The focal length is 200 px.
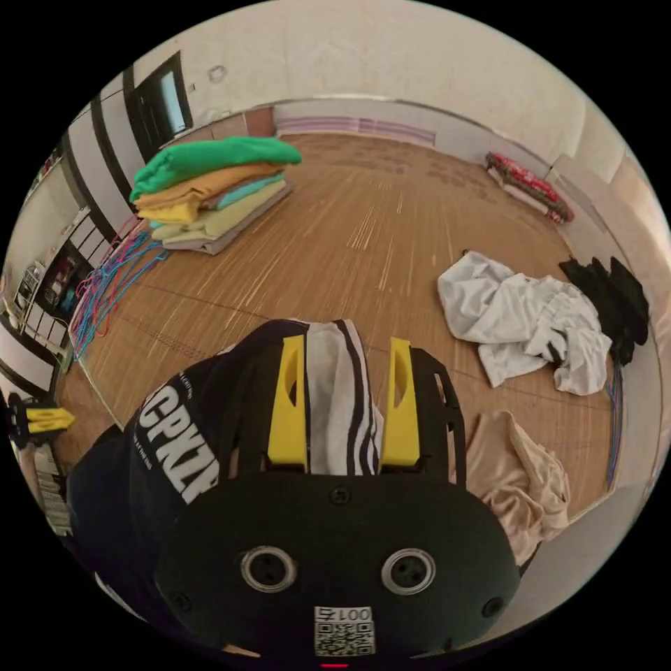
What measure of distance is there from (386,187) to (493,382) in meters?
0.601

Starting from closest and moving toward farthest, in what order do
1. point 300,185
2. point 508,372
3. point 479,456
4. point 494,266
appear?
point 479,456, point 508,372, point 494,266, point 300,185

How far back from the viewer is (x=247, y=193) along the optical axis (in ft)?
1.076

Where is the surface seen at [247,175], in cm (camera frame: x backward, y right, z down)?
(-26.9, -16.9, -30.7)

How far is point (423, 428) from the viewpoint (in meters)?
0.067

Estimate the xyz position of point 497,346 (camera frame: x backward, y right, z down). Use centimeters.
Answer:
(-24.7, 24.9, 1.1)

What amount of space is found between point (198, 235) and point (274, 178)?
0.236 metres

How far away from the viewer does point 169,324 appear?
0.272 metres

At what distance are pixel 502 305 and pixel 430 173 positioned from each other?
2.533ft

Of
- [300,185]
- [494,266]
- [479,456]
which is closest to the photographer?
[479,456]

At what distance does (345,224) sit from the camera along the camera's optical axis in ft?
1.268

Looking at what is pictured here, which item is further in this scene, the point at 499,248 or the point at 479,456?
the point at 499,248

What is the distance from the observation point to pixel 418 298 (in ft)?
0.980

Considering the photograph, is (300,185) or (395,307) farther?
(300,185)

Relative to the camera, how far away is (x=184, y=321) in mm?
275

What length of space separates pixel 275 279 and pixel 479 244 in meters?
0.488

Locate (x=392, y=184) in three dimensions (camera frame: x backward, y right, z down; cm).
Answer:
(-50.9, 17.8, -50.2)

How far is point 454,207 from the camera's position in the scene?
0.468 metres

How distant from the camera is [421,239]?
372 millimetres

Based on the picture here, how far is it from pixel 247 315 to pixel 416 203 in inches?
20.99

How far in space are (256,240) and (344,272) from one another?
21.3cm

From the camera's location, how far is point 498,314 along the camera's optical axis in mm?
241

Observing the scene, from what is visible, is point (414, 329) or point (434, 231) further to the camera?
point (434, 231)
